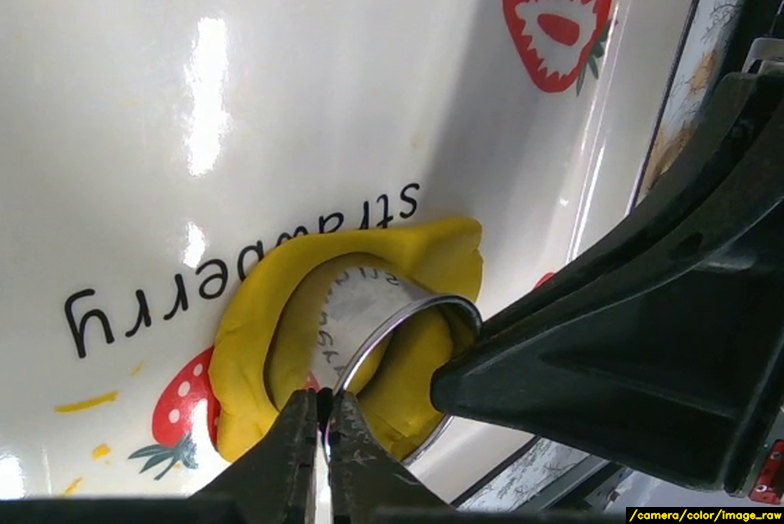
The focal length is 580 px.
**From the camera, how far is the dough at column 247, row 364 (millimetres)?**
155mm

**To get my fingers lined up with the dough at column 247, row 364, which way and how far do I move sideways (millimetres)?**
20mm left

